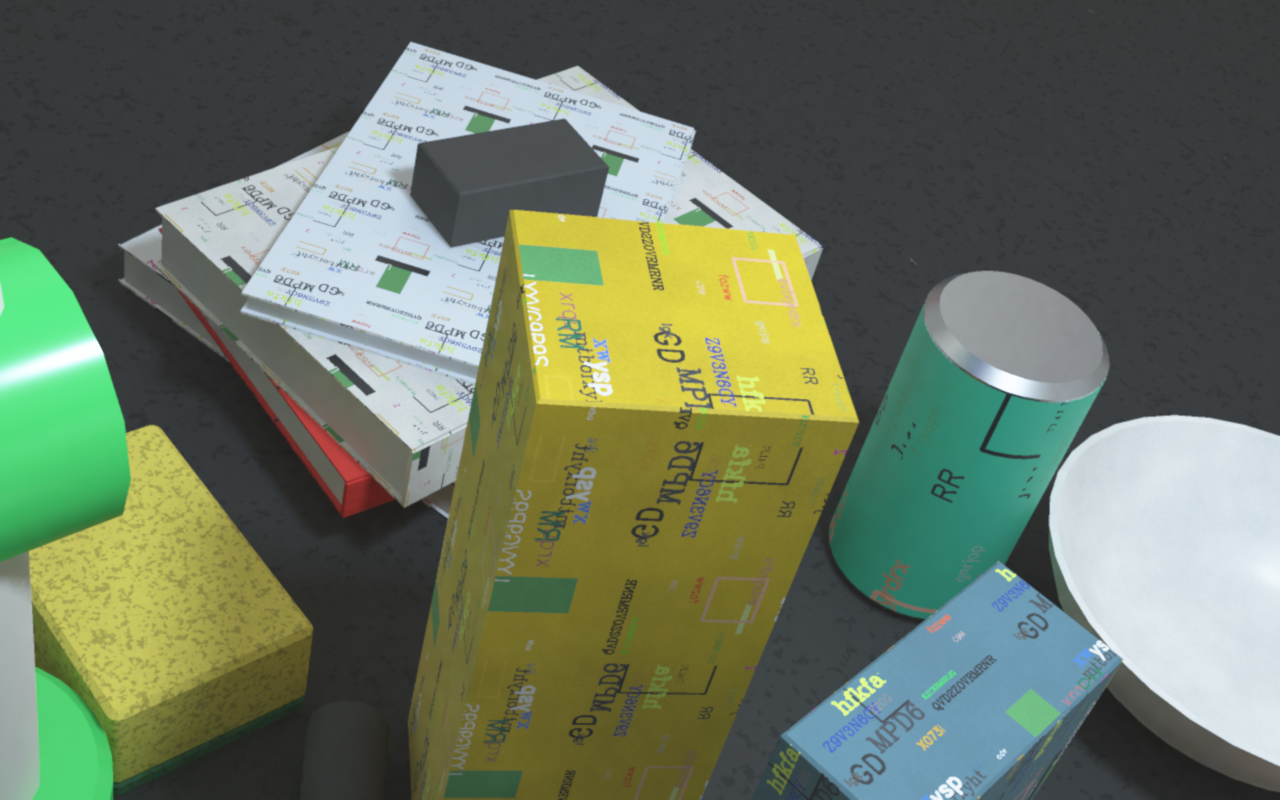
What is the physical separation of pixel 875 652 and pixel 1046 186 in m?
0.362

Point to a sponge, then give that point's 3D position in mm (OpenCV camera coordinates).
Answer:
[167,622], at (-142, 67, 492)

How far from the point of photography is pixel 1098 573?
63.8cm

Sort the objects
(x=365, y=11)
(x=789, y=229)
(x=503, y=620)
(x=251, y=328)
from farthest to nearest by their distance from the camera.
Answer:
(x=365, y=11), (x=789, y=229), (x=251, y=328), (x=503, y=620)

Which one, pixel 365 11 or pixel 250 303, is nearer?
pixel 250 303

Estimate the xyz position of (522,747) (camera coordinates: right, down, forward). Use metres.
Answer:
(-0.031, 0.092, 0.434)

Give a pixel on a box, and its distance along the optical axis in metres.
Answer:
(505, 178), 0.597 metres

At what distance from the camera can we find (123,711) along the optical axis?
0.466 m

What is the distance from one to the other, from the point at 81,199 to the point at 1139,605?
1.524ft

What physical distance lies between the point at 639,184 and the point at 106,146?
24.4cm

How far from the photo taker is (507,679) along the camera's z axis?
413 millimetres

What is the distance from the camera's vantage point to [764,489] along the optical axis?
1.236 feet

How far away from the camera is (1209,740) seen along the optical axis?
1.762ft

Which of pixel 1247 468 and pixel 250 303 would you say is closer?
pixel 250 303

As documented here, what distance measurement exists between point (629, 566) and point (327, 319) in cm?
21.0

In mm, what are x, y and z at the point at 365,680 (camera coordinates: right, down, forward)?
(-91, 93, 542)

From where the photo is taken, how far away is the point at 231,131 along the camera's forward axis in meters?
0.748

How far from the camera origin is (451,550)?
45.8cm

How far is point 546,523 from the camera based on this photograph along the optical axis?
374mm
